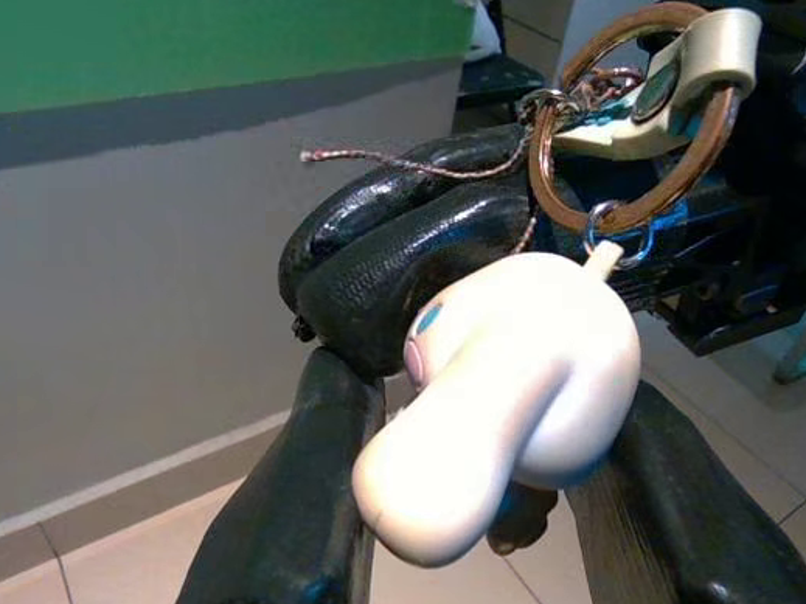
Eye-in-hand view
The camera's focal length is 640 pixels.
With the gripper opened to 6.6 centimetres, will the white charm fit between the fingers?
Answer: Yes
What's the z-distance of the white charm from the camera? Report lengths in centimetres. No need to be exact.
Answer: About 7 centimetres
